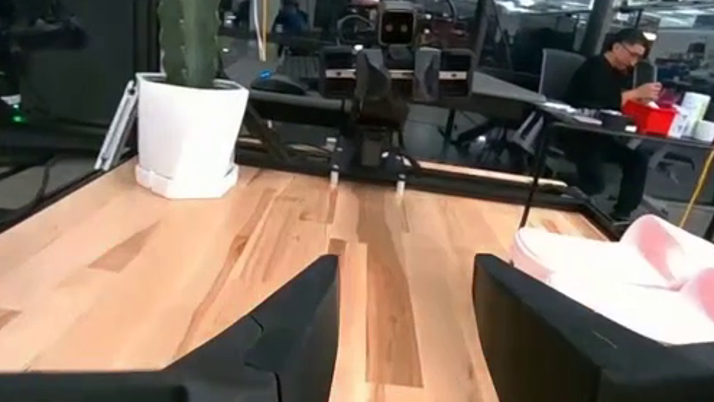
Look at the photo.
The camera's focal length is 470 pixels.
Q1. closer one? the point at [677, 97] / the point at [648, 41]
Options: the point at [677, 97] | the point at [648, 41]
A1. the point at [677, 97]

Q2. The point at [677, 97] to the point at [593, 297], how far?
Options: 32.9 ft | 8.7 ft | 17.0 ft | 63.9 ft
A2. 8.7 ft

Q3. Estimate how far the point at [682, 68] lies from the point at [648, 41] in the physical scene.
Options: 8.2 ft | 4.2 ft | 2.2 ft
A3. 2.2 ft

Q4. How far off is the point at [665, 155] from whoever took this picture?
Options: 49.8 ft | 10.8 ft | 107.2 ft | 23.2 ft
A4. 10.8 ft

